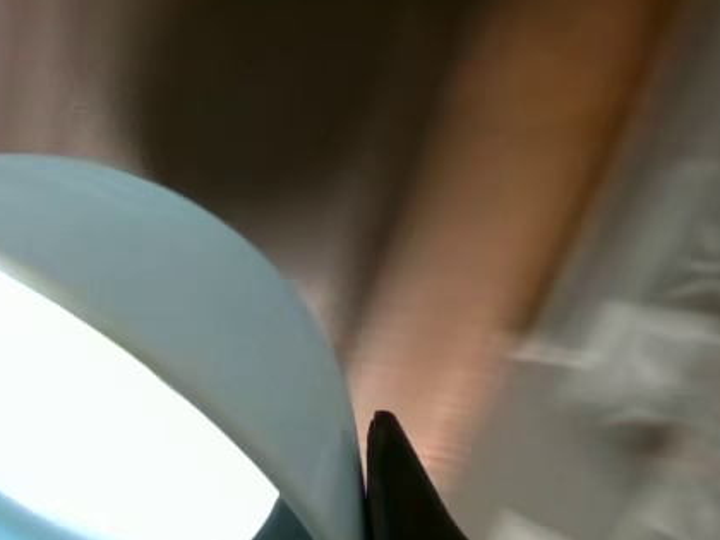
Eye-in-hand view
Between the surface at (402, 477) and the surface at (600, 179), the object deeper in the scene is the surface at (600, 179).
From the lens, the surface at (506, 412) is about 217 mm away.
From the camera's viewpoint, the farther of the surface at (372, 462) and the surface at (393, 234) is the surface at (393, 234).
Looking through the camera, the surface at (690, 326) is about 208 mm away.
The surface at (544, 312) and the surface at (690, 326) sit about 56 mm from each other.
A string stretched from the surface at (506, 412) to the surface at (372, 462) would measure 155 mm.
